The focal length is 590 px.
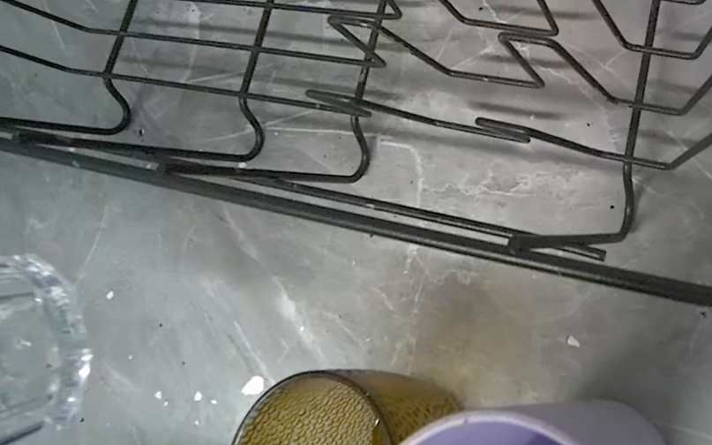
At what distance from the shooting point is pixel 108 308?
43.5 centimetres

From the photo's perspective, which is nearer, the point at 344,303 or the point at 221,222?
the point at 344,303

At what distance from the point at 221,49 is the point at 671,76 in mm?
286

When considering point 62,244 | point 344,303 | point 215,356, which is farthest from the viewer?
point 62,244

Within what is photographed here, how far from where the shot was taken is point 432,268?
314 millimetres

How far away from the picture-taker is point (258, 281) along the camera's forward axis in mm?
376

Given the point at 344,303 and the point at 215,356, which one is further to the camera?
the point at 215,356

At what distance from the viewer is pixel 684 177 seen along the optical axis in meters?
0.244

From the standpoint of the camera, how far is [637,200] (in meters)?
0.256

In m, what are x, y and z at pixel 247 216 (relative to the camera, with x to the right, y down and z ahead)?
(-0.055, -0.006, 0.388)

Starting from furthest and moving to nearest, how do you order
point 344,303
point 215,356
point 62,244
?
point 62,244 → point 215,356 → point 344,303

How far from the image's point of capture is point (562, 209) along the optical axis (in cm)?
27.7

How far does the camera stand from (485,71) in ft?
1.022

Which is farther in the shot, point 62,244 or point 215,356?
point 62,244

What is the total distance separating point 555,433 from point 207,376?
270mm

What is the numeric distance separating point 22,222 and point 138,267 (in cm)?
10.8

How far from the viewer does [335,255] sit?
1.146 feet

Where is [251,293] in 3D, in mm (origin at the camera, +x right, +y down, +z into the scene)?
(-50, 34, 377)

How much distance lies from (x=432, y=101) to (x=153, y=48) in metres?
0.215

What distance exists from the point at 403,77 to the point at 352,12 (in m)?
0.042

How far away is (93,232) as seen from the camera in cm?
45.5

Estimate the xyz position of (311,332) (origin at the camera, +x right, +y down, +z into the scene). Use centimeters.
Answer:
(-1.8, 5.3, 35.1)

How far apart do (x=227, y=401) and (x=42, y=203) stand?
0.199m
